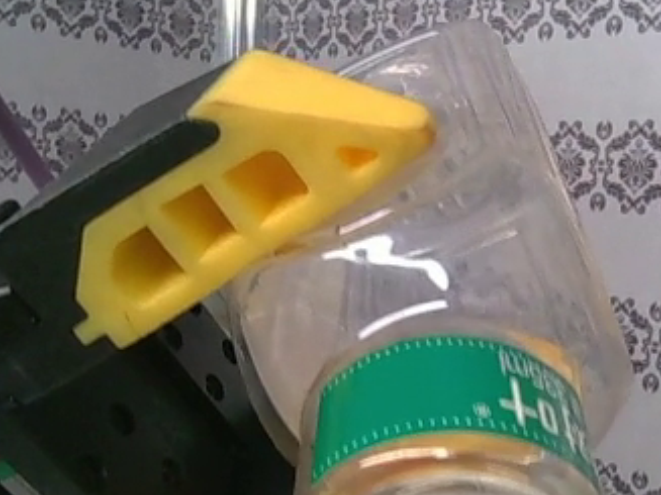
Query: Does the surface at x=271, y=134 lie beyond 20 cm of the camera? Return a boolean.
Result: false
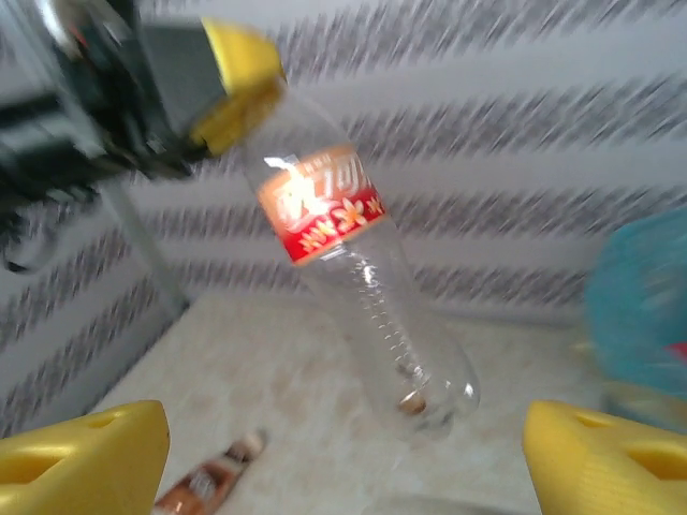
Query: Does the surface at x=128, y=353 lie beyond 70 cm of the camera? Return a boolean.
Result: true
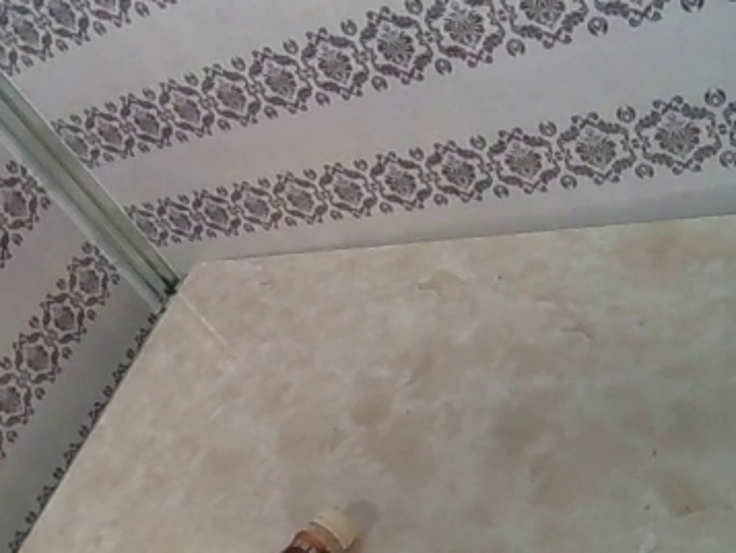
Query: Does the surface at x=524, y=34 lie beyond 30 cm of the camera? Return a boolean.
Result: true
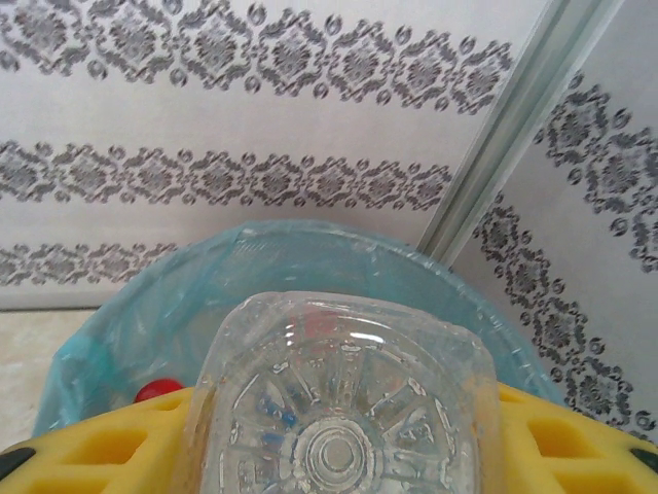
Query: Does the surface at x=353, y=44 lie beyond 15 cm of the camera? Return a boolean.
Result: true
